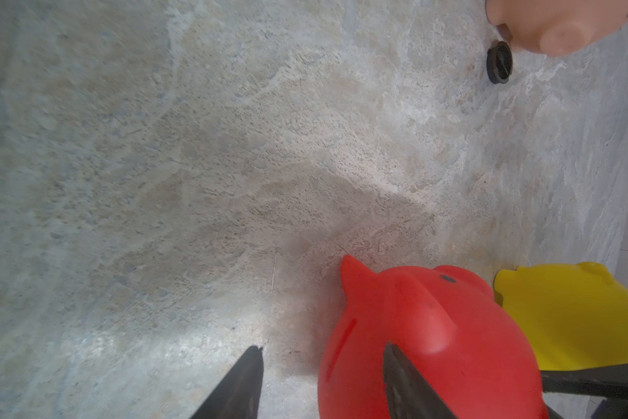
**Question:** Determine whether the peach-pink piggy bank seen at <552, 27> or the red piggy bank seen at <464, 374> is closer to the gripper's fingertip.
**Answer:** the red piggy bank

